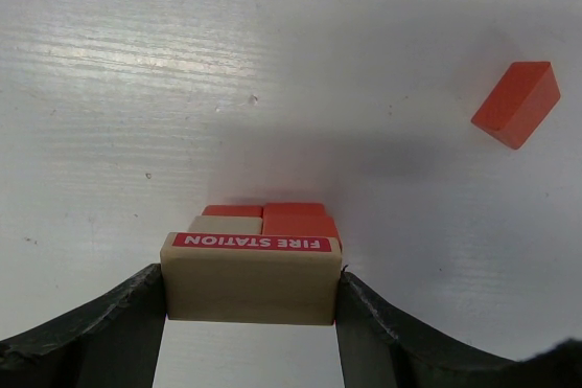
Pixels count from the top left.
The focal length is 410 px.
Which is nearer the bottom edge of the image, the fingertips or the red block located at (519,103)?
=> The fingertips
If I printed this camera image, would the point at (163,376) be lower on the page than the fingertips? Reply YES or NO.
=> YES
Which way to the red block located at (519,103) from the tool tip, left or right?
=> Right
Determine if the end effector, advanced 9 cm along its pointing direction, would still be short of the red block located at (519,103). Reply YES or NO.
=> NO
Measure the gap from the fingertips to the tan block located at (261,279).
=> 1.3 cm
